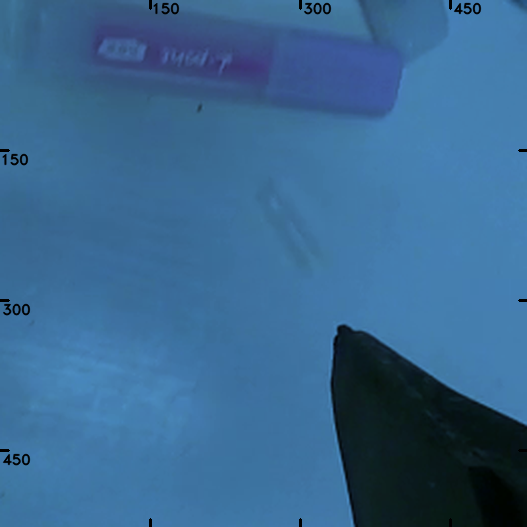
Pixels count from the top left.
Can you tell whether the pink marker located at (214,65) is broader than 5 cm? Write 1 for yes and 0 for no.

0

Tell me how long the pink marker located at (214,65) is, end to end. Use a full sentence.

The longest visible dimension of the pink marker located at (214,65) is 11.5 cm.

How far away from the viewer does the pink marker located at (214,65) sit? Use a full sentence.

By my estimate, the pink marker located at (214,65) is 22.3 cm from the camera.

